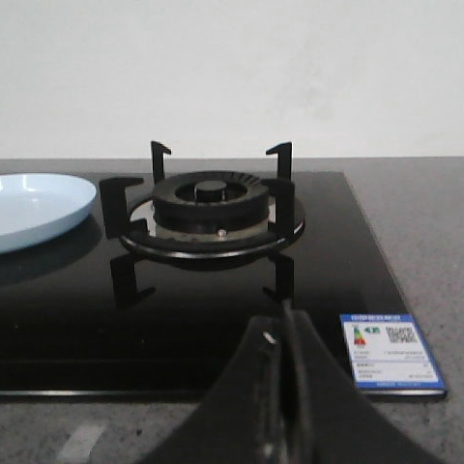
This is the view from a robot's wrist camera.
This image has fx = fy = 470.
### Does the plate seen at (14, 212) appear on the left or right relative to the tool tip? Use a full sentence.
Relative to my fingers, the plate seen at (14, 212) is on my left.

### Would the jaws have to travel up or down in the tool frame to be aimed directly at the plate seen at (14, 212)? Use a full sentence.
In the gripper's frame, the vertical direction toward the plate seen at (14, 212) is down.

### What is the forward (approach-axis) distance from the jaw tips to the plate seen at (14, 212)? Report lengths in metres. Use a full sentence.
Depth-wise, along the approach, the plate seen at (14, 212) lies in front of the fingers by 0.354 metres.

